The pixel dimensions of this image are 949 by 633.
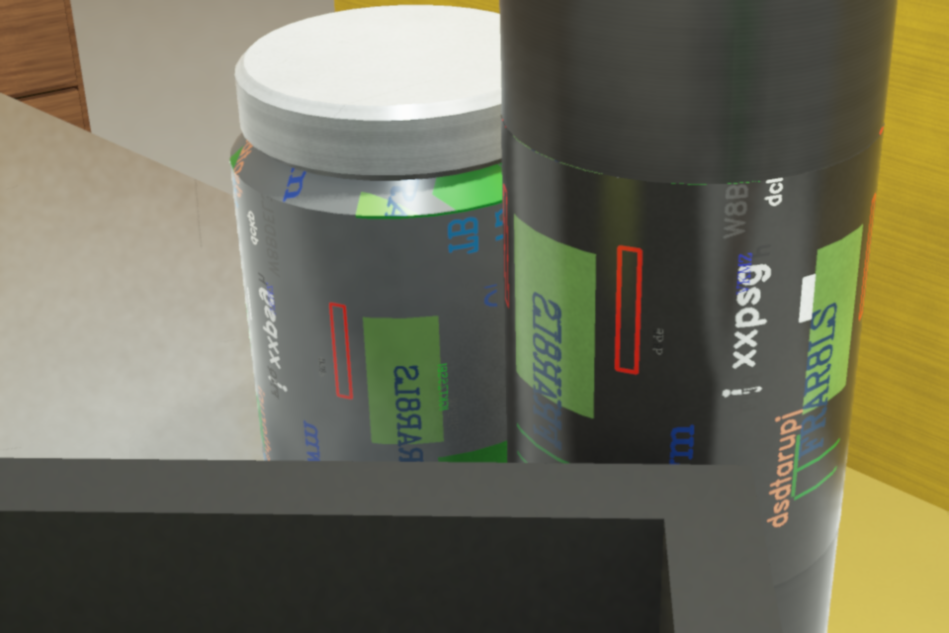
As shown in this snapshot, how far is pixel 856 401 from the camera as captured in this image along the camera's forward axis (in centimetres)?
68.2

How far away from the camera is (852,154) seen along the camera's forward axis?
21.8 cm

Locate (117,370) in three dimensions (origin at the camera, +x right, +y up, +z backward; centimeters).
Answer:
(-9.5, -1.4, -39.8)

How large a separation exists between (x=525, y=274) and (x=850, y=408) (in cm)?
6.1

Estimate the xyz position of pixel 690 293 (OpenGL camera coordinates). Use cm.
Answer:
(3.2, 0.3, -22.0)

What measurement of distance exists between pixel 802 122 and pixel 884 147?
1.423 feet

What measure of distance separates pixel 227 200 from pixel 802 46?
316 millimetres

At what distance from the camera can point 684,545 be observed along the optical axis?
20.4 cm

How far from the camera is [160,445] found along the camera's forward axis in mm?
365

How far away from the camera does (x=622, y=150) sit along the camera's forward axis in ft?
0.695

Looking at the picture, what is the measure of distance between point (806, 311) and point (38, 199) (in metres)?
0.337

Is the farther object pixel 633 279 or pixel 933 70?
pixel 933 70

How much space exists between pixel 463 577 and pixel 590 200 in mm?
58

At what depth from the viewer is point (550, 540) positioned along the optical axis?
0.212 meters

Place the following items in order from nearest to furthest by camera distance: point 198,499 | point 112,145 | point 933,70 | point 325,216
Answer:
point 198,499
point 325,216
point 112,145
point 933,70

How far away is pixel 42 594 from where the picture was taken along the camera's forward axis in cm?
22.2

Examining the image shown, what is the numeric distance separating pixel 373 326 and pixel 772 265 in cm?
9.7

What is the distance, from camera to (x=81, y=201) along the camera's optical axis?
496 millimetres

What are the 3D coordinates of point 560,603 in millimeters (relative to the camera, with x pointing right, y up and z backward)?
(12, -42, -217)

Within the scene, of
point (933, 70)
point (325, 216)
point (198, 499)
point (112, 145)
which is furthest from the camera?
point (933, 70)

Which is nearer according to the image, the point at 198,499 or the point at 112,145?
the point at 198,499

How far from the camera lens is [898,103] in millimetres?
610

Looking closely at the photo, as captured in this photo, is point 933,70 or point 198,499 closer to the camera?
point 198,499
